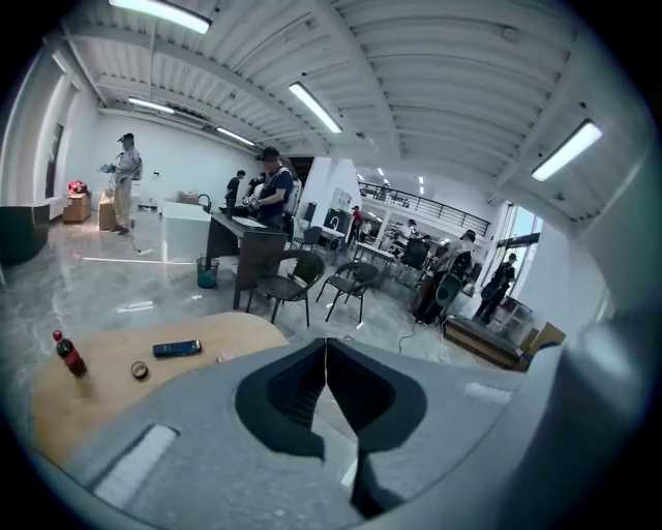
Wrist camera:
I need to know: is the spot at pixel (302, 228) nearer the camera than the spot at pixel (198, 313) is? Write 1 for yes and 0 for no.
0

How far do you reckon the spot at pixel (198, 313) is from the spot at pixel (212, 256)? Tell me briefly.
I get 0.77 m.

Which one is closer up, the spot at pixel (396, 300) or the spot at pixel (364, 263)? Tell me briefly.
That would be the spot at pixel (364, 263).

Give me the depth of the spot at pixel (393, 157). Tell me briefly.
Roughly 2.74 m.

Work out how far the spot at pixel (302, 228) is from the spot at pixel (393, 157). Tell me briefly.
They're about 2.59 m apart.

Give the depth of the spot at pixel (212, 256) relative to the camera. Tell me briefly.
Depth: 1.60 m.

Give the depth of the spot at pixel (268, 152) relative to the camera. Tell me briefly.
About 1.50 m.

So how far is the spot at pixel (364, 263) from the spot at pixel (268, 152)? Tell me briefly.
Close to 1.75 m.

